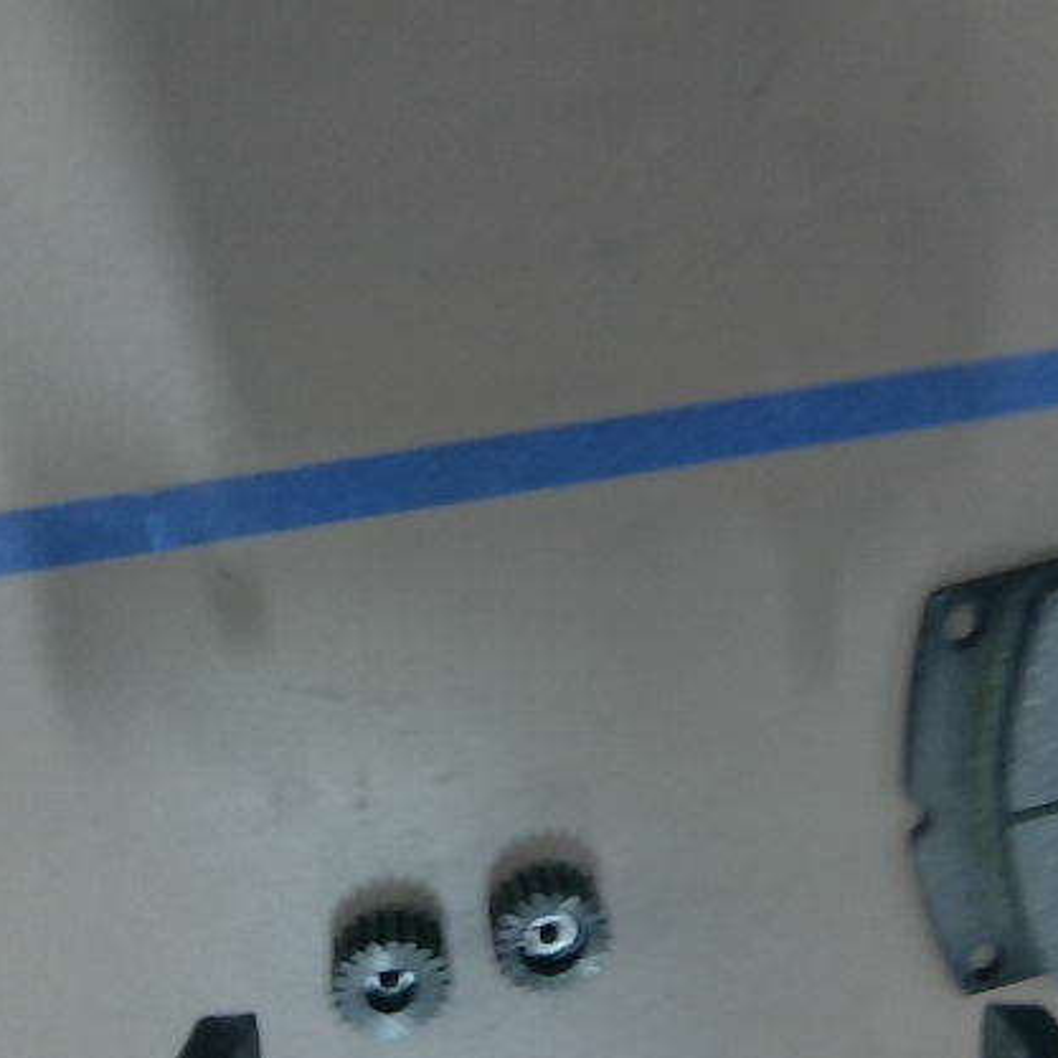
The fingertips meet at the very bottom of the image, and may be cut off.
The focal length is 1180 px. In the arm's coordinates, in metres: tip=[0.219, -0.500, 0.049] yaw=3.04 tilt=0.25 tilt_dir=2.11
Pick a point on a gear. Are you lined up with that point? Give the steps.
Gear: pixel (551, 927)
Where the gripper would land: (542, 831)
Offset right in the picture ≈ 0.001 m
Offset up in the picture ≈ -0.019 m
Picture right, in the arm's axes = (cos(yaw), sin(yaw)) = (cos(3.04), sin(3.04)) = (-0.995, 0.101)
Picture up, in the arm's axes = (-sin(yaw), cos(yaw)) = (-0.101, -0.995)
Move = offset right · picture right + offset up · picture up = 0.001 · (-0.995, 0.101) + (-0.019) · (-0.101, -0.995) = (0.001, 0.019) m
New position = tip + move = (0.219, -0.500) + (0.001, 0.019) = (0.220, -0.481) m
Length of the move = √(0.001² + 0.019²) = 0.019 m
Lined up (within 0.02 m)? 0.019 < 0.02, so yes
